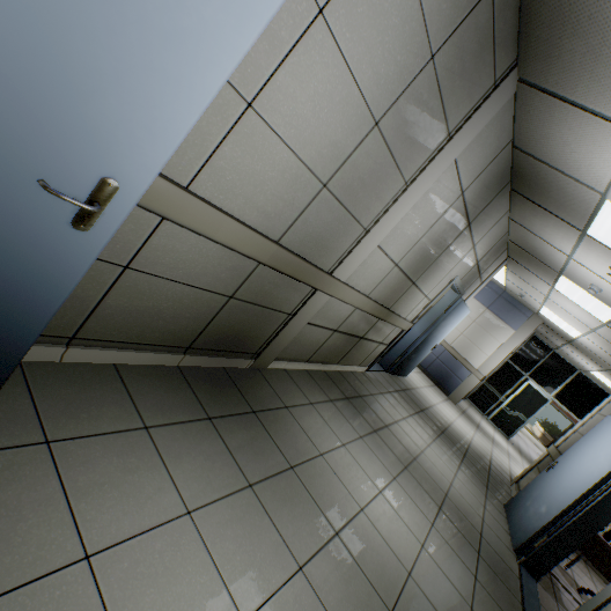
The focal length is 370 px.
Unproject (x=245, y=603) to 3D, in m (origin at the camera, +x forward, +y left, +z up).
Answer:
(1.66, 0.26, -1.30)

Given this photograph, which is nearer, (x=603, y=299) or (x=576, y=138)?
(x=576, y=138)

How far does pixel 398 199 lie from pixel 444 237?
1.66m

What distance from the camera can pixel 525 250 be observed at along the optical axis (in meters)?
6.17

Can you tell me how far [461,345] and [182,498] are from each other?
33.5 ft

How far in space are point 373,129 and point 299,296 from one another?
143cm

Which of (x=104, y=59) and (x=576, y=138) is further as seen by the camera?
(x=576, y=138)

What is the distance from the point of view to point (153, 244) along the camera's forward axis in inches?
72.8

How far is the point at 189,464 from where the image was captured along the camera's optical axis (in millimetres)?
2048

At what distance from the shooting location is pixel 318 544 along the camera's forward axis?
2.27 metres

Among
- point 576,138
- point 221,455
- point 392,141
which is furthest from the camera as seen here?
point 576,138

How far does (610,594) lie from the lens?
2.70 m

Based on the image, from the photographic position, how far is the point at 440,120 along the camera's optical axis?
266 cm

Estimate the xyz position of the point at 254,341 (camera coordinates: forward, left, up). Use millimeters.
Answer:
(3200, 441, -306)

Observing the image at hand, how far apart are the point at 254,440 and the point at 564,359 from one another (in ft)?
43.3

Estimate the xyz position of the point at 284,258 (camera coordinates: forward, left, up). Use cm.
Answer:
(255, 15, 33)

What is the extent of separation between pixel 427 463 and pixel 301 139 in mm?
4413

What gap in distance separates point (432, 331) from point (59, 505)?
670 cm

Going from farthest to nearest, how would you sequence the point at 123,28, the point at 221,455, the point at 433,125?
the point at 433,125, the point at 221,455, the point at 123,28

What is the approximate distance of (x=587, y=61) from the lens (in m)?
2.28

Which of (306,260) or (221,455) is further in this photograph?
(306,260)

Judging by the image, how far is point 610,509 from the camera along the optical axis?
3996 millimetres

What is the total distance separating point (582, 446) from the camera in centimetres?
515
